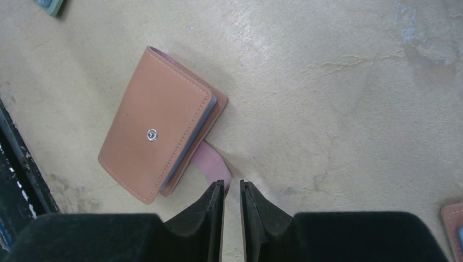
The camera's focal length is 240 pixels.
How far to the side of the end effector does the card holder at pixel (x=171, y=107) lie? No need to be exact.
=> It comes to 4 centimetres to the left.
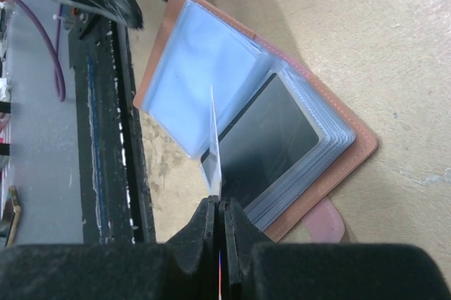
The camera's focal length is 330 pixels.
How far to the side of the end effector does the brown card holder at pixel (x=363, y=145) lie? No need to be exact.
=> It comes to 7 centimetres to the right.
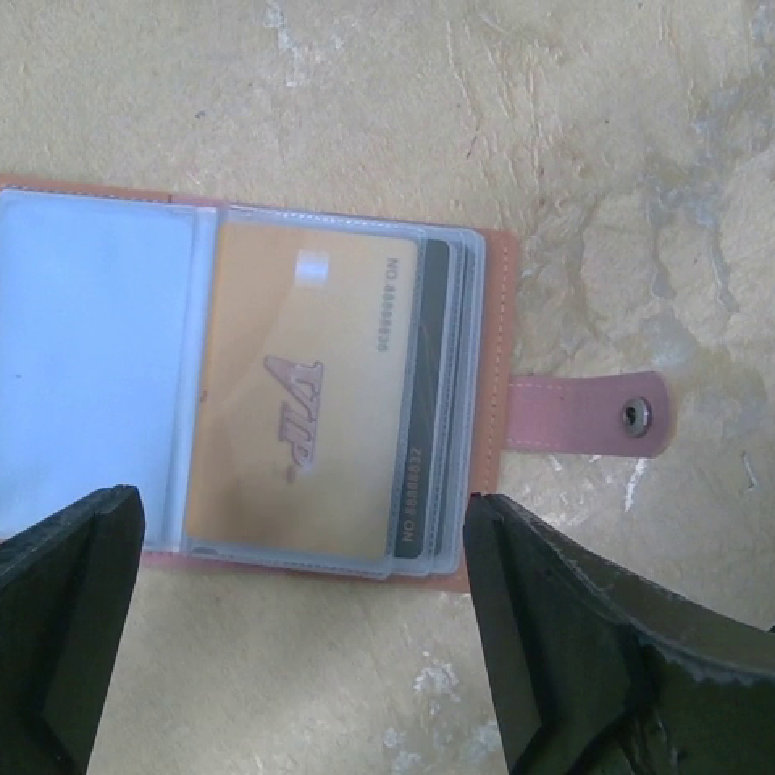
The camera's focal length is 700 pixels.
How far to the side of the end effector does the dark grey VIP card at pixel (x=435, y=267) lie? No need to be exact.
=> It comes to 3 centimetres to the right.
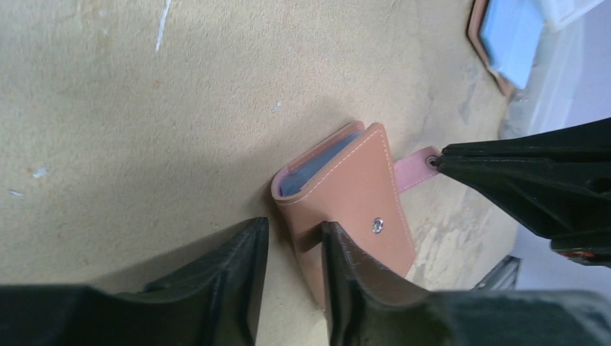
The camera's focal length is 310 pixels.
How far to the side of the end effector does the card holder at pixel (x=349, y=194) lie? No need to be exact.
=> It comes to 3 centimetres to the right.
